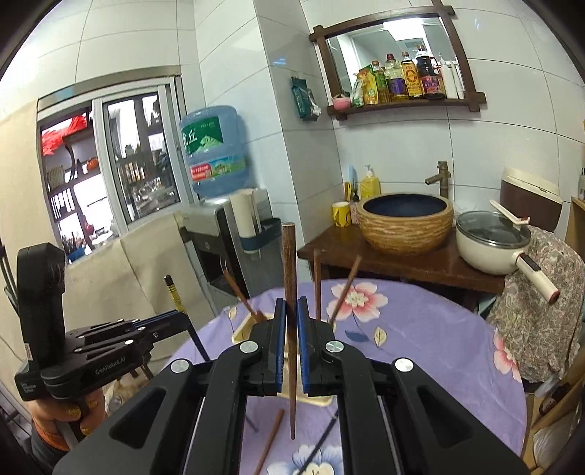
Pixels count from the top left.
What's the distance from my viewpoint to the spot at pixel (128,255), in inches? 32.0 inches or so.
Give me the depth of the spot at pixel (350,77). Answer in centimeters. I'd estimate 86.1 centimeters.
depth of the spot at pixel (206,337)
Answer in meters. About 0.515 meters.
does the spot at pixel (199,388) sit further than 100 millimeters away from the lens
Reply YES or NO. NO
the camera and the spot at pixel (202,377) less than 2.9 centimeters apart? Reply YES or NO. NO
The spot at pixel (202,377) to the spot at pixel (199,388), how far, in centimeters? Just about 0.5 centimeters.
